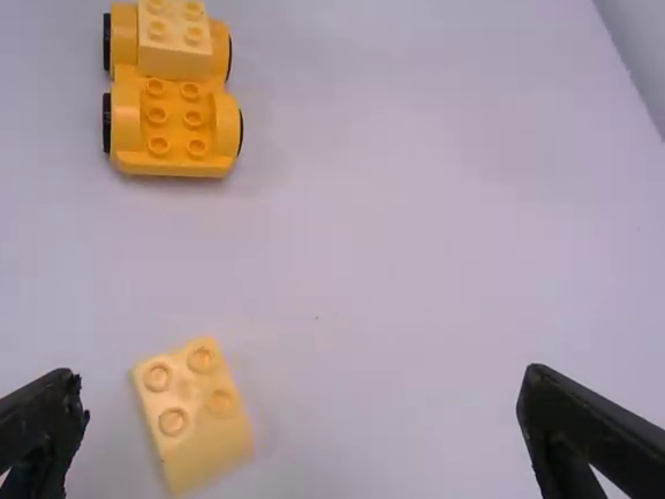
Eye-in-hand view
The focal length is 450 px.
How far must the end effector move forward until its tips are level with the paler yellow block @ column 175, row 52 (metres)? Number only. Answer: 0.143
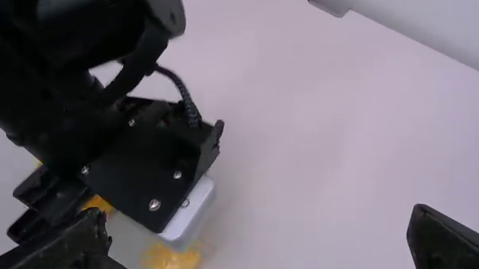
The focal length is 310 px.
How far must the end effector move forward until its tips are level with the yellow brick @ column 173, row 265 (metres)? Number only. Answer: 0.117
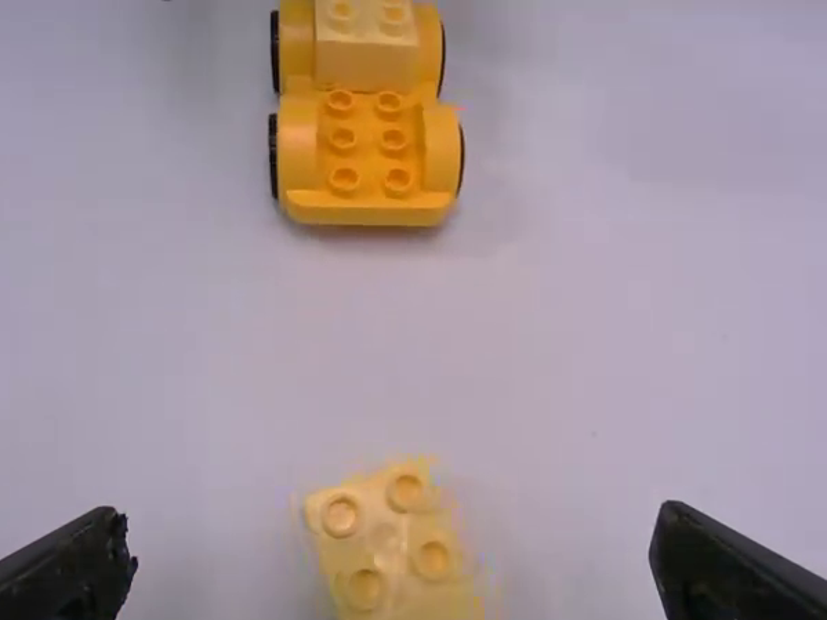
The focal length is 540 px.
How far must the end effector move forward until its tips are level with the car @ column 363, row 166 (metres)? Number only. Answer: 0.104
